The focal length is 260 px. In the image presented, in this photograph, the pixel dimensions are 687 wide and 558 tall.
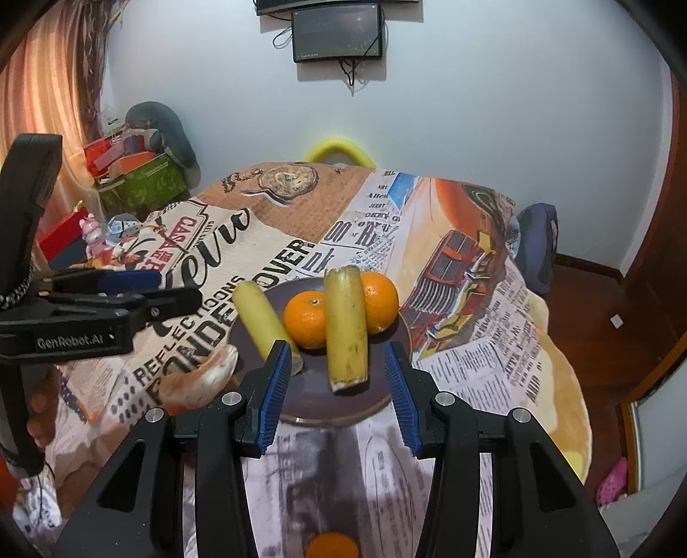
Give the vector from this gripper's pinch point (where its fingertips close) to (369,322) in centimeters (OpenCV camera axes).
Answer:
(3.2, 0.1, 13.2)

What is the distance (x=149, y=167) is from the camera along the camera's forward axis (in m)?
1.13

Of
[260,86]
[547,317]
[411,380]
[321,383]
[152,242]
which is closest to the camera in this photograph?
[411,380]

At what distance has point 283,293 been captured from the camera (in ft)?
1.08

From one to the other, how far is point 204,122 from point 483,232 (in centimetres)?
153.7

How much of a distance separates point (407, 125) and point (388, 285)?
3.650 ft

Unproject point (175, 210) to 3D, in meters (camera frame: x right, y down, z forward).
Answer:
(-0.328, -0.153, 0.459)

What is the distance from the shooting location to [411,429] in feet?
0.23

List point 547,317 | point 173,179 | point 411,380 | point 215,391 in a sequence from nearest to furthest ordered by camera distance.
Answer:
point 411,380 < point 215,391 < point 547,317 < point 173,179

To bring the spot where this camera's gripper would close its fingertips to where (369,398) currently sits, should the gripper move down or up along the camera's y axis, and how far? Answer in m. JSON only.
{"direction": "down", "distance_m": 0.067}

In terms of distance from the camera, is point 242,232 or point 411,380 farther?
point 242,232

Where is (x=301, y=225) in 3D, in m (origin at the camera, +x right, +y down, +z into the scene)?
(-0.061, -0.107, 0.469)

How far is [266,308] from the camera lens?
0.27 meters

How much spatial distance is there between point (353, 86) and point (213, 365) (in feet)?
4.12

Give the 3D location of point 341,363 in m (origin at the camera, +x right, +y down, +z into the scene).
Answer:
(0.005, 0.067, 0.220)

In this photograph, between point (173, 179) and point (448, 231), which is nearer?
point (448, 231)

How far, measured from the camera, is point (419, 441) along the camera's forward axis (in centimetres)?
6.5

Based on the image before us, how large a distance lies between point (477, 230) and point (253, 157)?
129.7 centimetres

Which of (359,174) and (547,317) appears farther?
(359,174)

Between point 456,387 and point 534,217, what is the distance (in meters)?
1.22

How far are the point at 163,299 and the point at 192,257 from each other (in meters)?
0.28

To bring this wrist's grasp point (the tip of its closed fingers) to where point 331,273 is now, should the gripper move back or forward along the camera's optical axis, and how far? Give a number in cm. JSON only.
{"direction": "forward", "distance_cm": 11.3}

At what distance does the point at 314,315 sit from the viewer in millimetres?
259

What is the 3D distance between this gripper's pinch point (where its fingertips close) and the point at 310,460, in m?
0.13

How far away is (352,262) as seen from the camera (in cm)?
39.2

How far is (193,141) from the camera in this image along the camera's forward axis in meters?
1.28

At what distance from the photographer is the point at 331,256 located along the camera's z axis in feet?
1.35
